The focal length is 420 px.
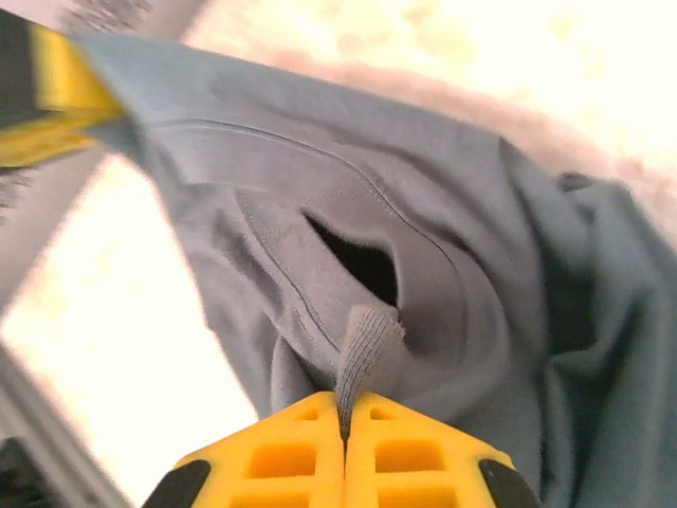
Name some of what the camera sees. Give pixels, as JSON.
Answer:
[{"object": "shirt", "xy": [365, 340]}]

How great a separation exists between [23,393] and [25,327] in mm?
81

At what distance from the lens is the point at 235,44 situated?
0.52 metres

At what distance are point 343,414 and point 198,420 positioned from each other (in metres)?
0.29

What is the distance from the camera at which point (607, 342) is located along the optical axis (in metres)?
0.22

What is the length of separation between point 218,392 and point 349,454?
292 millimetres

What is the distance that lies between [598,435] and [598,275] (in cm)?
8.2

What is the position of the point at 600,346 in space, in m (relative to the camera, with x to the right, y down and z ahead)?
(0.138, 0.046, 0.217)

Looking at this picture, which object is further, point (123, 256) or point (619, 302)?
point (123, 256)

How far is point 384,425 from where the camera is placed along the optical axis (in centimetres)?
7.4

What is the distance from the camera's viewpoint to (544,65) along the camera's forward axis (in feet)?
1.04

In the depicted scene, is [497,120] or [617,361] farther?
[497,120]

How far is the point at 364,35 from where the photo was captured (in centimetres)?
41.7

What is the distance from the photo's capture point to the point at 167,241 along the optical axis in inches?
16.80

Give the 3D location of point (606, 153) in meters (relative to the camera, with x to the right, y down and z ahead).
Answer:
(0.177, -0.069, 0.271)

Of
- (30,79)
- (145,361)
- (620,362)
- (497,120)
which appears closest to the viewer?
(30,79)

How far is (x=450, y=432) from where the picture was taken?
0.237ft

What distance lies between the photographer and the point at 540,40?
32.6 cm
